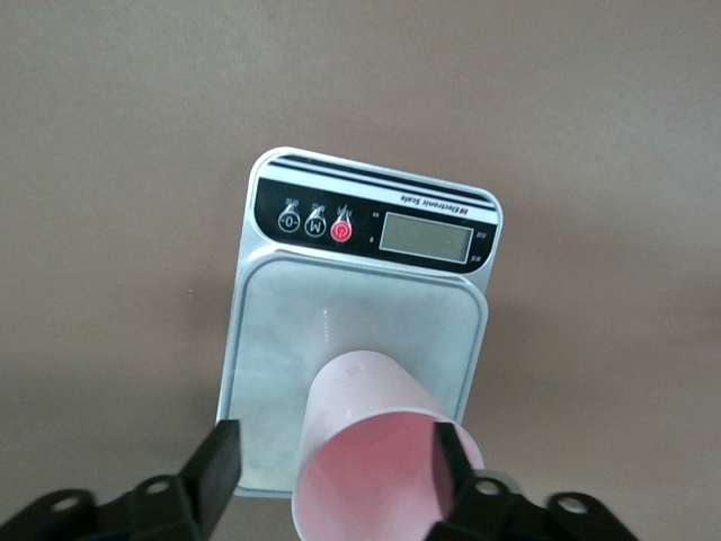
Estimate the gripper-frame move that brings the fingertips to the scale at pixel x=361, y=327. Right: 0.009 m, up: 0.026 m, forward: 0.082 m
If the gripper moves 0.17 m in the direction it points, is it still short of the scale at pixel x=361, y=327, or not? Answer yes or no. No
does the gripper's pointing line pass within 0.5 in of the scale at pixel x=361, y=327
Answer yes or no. No
